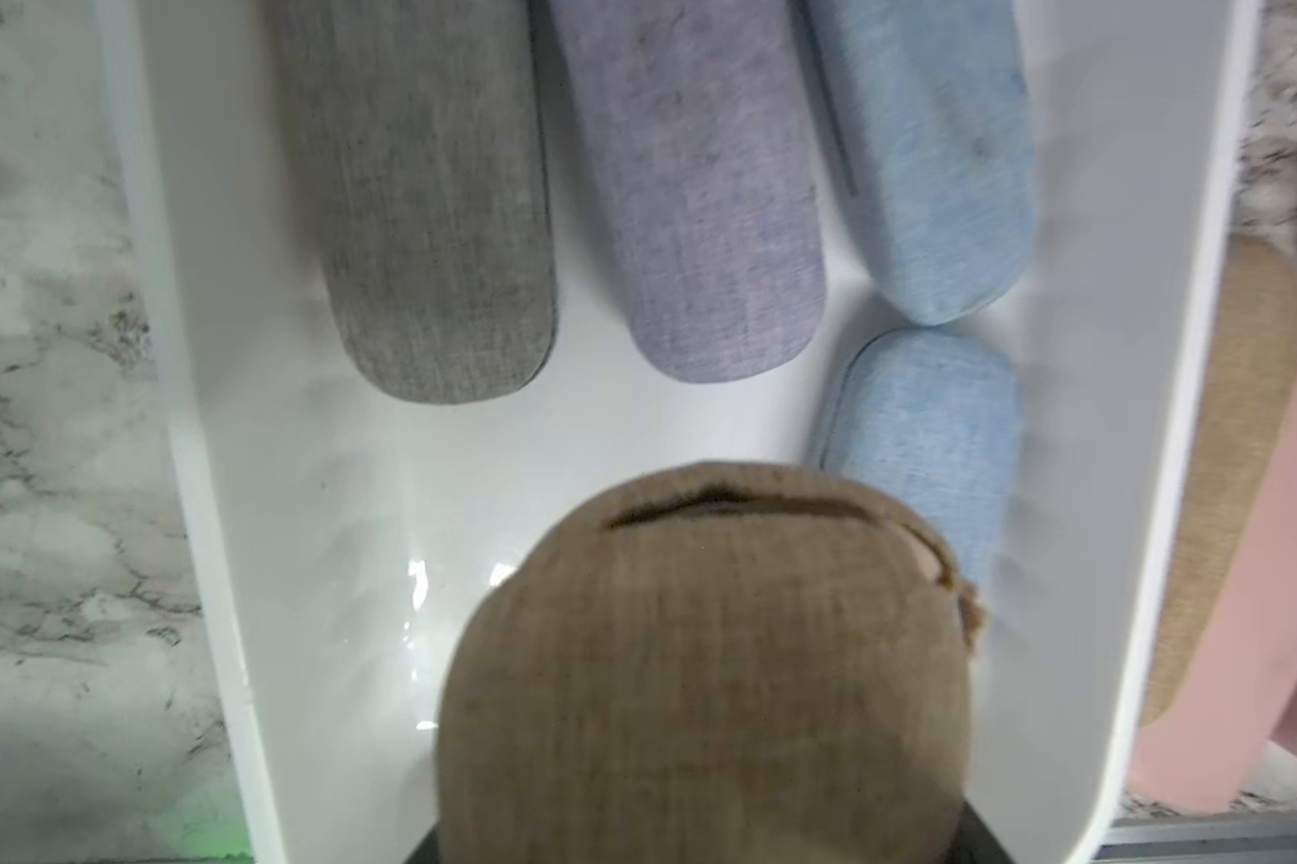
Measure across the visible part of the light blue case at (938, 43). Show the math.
Actual size ≈ 5.5 cm
Edge pixels: (820, 69), (1014, 28)
Size in pixels = sqrt((1014 - 820)^2 + (69 - 28)^2) = 198 px
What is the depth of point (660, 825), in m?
0.06
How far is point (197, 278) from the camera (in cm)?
14.2
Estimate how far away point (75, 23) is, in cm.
18.7
